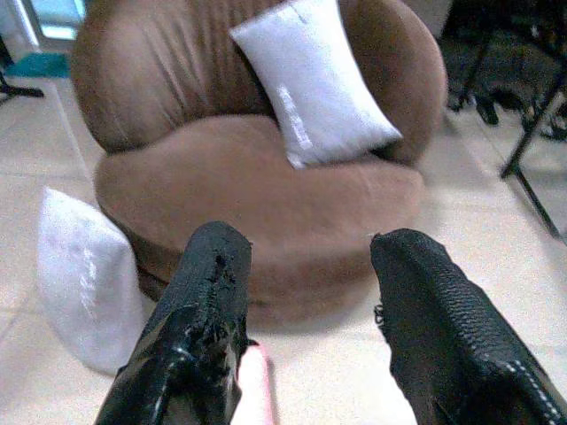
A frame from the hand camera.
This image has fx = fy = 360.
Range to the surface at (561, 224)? 132.8 centimetres
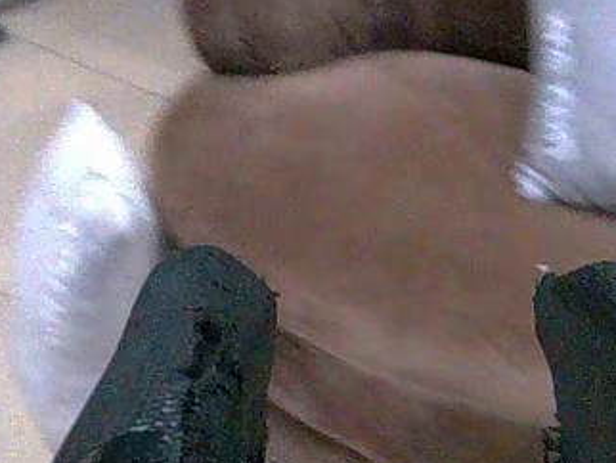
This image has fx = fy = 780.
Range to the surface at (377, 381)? 66.2 centimetres
